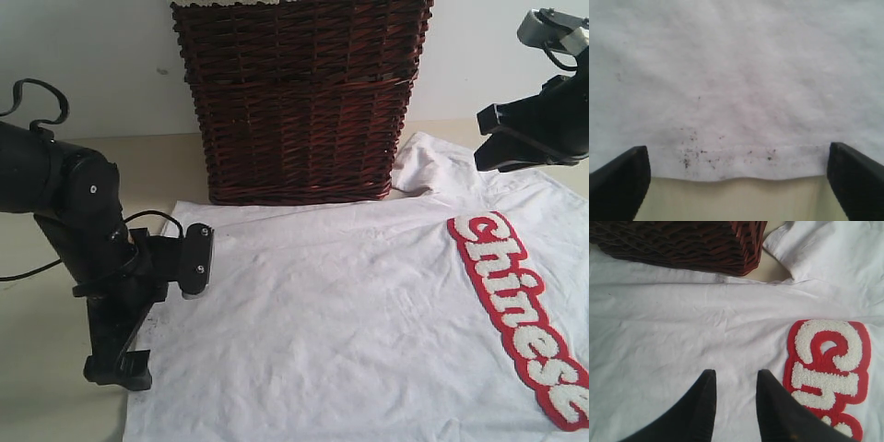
jaws-to-speckled hem at [727, 161] translation: 0.006 meters to the left, 0.009 meters down, 0.011 meters forward
